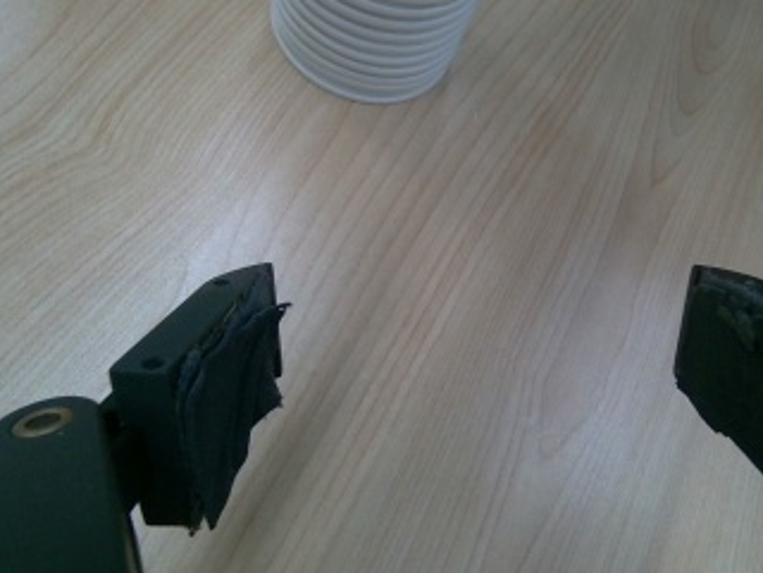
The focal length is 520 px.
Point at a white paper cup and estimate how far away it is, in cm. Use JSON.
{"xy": [373, 48], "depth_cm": 17.0}
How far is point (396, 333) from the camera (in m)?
0.172
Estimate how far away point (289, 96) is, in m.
0.187
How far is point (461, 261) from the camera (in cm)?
18.6
